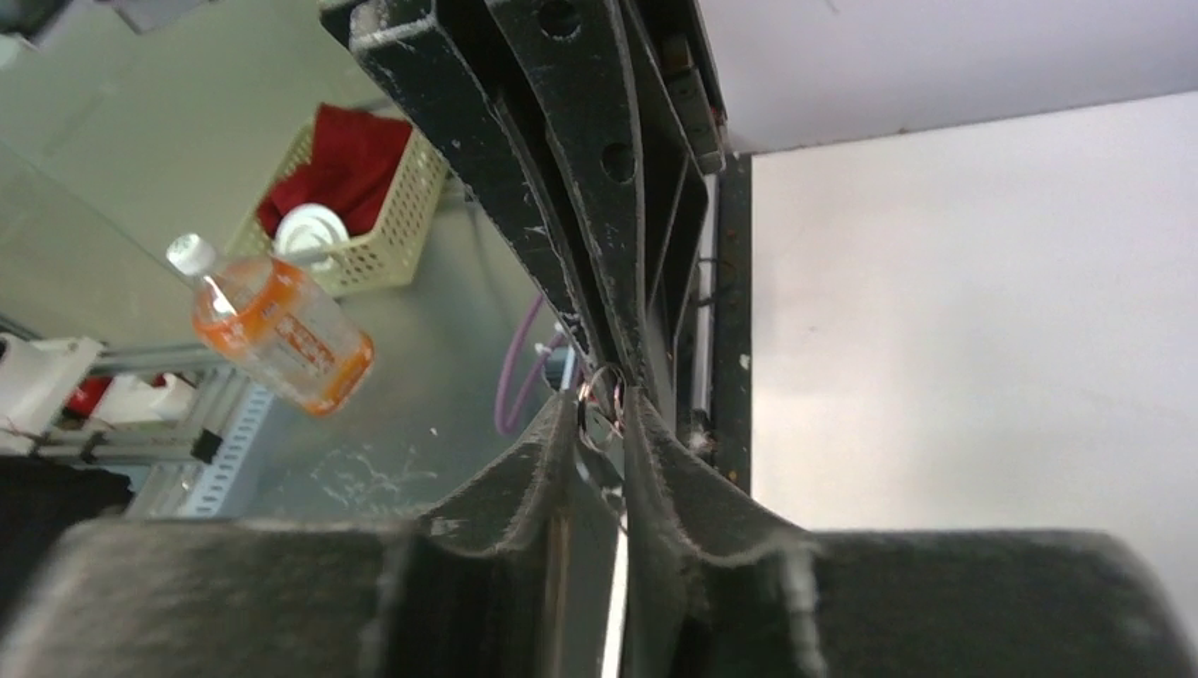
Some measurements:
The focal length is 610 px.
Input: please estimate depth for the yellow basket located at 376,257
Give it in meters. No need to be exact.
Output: Around 0.65 m.
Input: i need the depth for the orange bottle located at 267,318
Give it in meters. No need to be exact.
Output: Around 0.51 m.
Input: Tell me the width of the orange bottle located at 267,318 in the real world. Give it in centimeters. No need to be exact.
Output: Around 10 cm.
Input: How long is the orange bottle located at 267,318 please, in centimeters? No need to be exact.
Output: Around 20 cm.
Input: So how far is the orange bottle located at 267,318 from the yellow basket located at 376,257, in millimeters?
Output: Around 161 mm.
